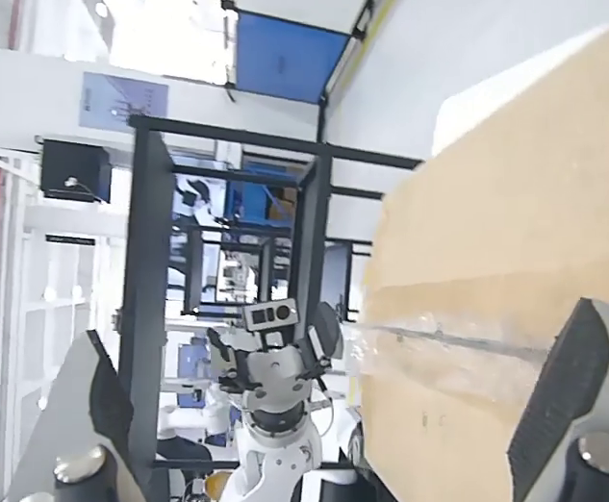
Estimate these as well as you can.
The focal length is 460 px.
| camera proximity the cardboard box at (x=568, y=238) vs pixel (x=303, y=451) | cardboard box at (x=568, y=238) |
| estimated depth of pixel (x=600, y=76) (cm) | 16 |
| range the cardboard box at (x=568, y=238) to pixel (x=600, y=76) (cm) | 6 |
